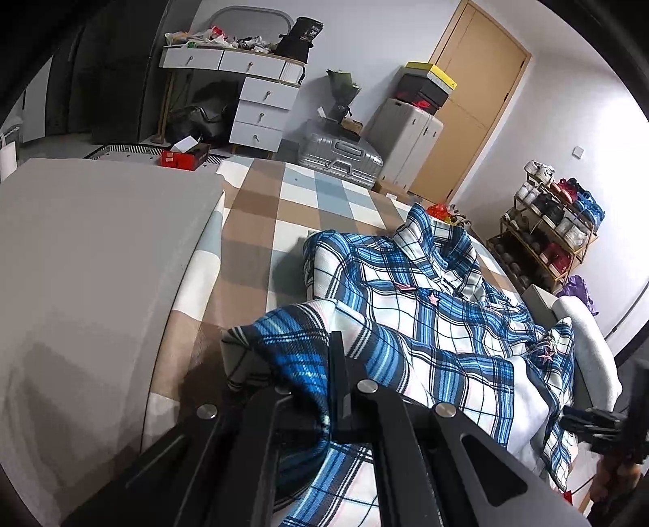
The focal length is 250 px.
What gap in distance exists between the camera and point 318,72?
1.215m

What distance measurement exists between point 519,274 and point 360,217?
1432mm

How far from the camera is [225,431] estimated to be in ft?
0.210

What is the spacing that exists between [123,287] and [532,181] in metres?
1.891

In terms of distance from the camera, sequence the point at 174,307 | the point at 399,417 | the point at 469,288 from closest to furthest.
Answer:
the point at 399,417 < the point at 174,307 < the point at 469,288

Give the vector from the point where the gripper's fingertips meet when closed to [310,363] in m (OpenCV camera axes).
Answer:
(-0.006, -0.004, -0.038)

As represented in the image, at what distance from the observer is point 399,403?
0.232 ft

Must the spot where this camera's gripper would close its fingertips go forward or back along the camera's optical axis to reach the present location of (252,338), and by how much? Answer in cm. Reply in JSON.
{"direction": "back", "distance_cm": 3.3}

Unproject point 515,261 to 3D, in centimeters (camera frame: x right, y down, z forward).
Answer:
(122.2, -14.1, 129.8)

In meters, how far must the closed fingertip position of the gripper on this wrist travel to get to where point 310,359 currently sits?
0.037

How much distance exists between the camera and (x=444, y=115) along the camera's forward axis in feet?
5.087

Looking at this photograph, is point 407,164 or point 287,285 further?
point 407,164

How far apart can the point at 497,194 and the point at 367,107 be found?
1.285 meters

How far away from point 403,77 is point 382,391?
76.96 inches

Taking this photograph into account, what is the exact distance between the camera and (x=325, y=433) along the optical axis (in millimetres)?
70

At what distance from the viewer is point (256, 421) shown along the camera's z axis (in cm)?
6.4

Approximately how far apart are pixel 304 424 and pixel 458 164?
2.445 m

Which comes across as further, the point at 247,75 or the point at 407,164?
the point at 407,164

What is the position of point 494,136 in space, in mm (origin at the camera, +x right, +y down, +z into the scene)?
(1553, -1364, 1648)

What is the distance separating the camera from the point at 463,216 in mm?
2018

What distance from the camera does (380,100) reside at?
146.1 cm

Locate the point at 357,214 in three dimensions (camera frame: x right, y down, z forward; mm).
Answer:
(47, -106, 375)

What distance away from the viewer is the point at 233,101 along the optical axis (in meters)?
1.078

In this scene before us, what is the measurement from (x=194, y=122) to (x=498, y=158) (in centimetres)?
237.0

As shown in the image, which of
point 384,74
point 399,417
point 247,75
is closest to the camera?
point 399,417

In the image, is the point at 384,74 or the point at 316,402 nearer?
the point at 316,402

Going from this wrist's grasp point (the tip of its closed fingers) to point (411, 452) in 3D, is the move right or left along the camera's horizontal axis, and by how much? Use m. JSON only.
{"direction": "right", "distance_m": 0.022}
